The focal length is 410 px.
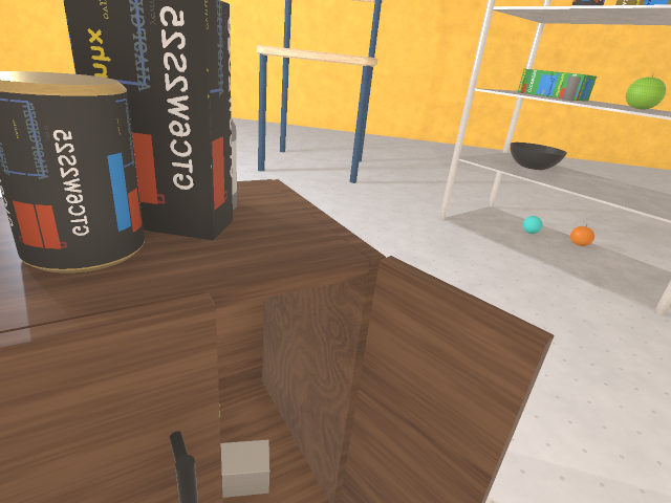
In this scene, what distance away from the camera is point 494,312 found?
25.9 centimetres

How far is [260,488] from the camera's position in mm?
444

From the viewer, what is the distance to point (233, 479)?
43.0 centimetres

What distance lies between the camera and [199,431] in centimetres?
27.4

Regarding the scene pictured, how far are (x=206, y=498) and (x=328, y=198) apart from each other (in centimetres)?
118.5

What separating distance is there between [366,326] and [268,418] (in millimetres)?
281

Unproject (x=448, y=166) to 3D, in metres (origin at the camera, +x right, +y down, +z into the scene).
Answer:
(0.578, -0.438, 2.078)

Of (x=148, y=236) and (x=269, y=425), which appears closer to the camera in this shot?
(x=148, y=236)

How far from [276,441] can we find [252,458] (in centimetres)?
6.9

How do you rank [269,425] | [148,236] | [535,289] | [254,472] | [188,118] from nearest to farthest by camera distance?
[188,118], [148,236], [254,472], [269,425], [535,289]

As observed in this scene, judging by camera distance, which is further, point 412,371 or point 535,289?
point 535,289

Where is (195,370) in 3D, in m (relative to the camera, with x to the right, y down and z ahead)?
(-0.087, 0.074, 0.251)

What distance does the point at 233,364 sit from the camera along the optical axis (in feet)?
1.83

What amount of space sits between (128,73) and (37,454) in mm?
233

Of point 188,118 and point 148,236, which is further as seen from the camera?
point 148,236

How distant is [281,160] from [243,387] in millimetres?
1400

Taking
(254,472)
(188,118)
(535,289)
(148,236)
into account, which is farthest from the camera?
(535,289)

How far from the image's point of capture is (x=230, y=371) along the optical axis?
56.0 centimetres

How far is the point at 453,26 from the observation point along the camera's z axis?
2.40 metres

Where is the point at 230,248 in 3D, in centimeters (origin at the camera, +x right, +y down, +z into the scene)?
(-7.9, -0.2, 30.3)

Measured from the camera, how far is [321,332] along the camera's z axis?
0.40 meters

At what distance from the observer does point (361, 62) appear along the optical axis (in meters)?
1.44

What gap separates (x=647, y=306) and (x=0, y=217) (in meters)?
1.18
